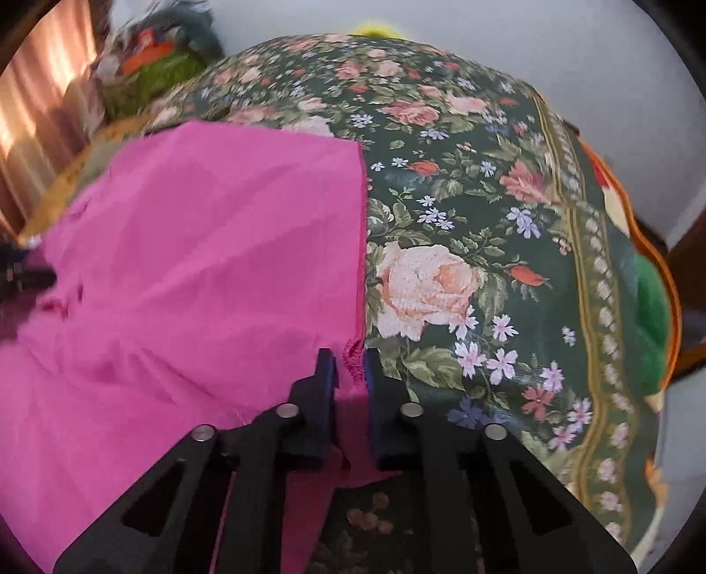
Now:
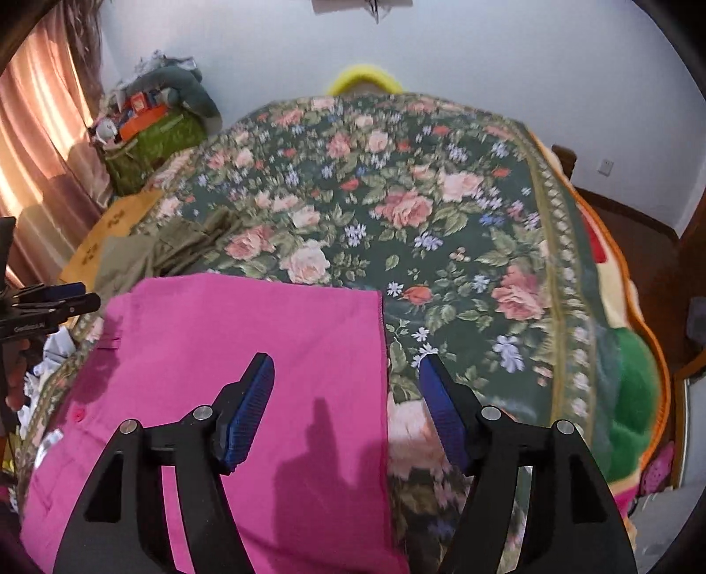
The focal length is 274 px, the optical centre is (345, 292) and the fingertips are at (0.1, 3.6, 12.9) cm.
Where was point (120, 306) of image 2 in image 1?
[96, 181]
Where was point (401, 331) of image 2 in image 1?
[405, 196]
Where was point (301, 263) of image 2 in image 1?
[303, 130]
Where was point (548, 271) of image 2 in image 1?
[554, 177]
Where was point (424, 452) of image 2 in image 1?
[441, 302]
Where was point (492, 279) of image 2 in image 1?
[499, 168]
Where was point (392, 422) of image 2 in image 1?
[397, 265]
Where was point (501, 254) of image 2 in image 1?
[507, 153]
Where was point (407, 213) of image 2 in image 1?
[414, 115]
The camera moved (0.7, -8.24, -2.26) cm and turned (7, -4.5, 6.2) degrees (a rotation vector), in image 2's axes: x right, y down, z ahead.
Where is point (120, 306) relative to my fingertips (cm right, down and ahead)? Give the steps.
In image 1: (96, 181)
Lens distortion: too large to triangulate
Depth by eye ~ 22.1 cm
Right of the camera ~ -24.4 cm
Down from the camera ~ 1.5 cm
Offset = (right, down, depth) - fingertips = (-24.4, 1.5, 22.1) - (0.1, 3.6, 12.9) = (-24.5, -2.1, 9.2) cm
Between the fingers? no
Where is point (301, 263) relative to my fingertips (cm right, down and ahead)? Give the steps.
In image 1: (303, 130)
Lens distortion: too large to triangulate
Depth by eye ~ 24.2 cm
Right of the camera = (x - centre x) * depth / focal length = (301 - 345) * 24.2 / 274 = -3.9 cm
Down from the camera = (y - centre y) * depth / focal length = (263 - 292) * 24.2 / 274 = -2.6 cm
Offset = (right, down, depth) - fingertips = (-3.9, -2.6, 24.2) - (0.1, 3.6, 12.9) = (-4.0, -6.2, 11.3) cm
Between the fingers? no
